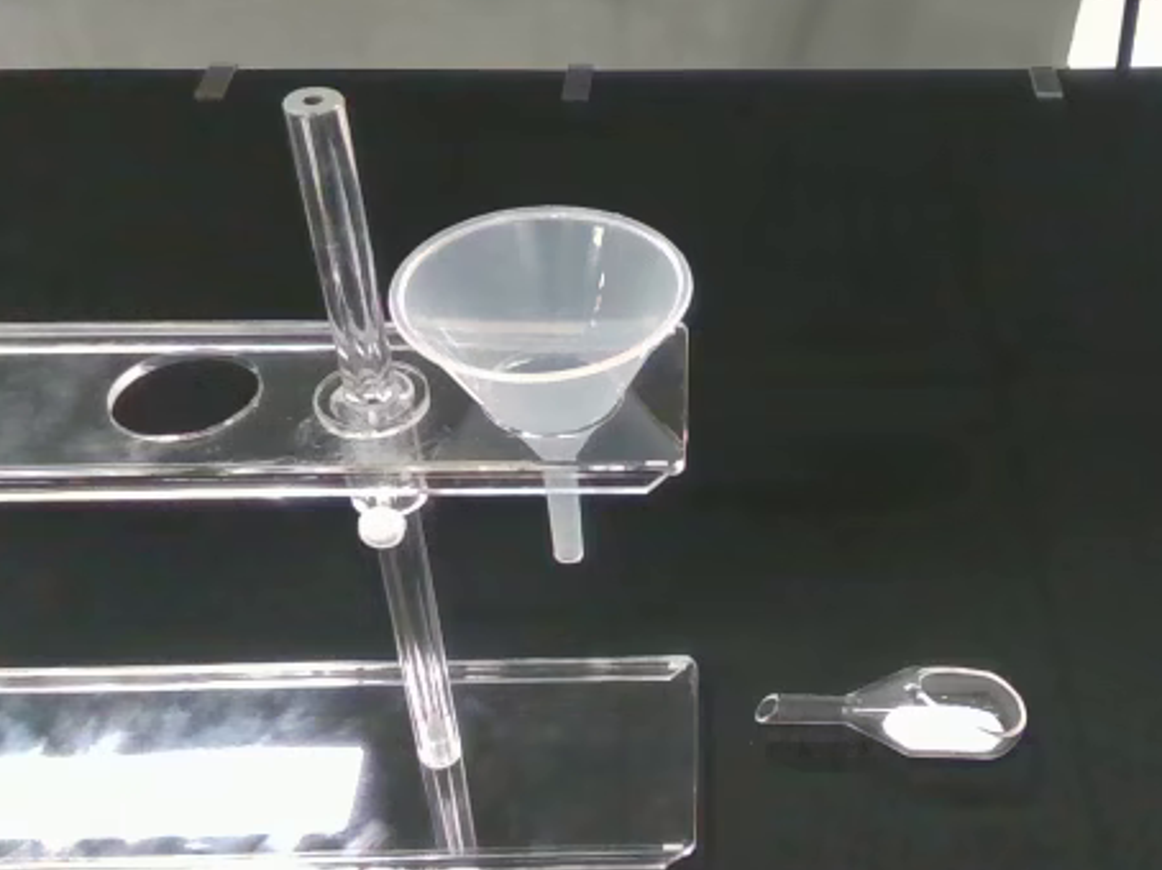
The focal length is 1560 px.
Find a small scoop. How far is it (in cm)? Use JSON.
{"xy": [920, 712], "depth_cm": 62.1}
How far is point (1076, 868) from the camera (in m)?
0.578
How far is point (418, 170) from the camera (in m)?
0.946
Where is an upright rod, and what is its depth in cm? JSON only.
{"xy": [339, 239], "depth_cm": 44.9}
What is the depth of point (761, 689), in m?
0.639
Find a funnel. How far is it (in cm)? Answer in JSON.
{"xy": [541, 328], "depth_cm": 50.3}
